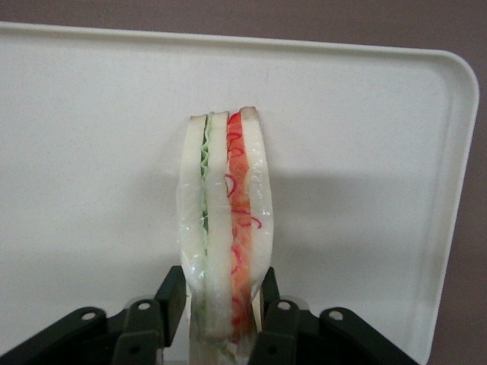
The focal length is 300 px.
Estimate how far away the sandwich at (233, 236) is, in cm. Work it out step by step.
True size: about 4.6 cm
Endpoints: (178, 238), (272, 235)
Apparent size = sqrt((272 - 178)^2 + (238 - 235)^2) = 94 px
Distance = focal length * true size / apparent size = 300 * 4.6 / 94 = 14.7 cm
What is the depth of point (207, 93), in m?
0.20
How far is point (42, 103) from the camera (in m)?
0.20
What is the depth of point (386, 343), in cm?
9.4
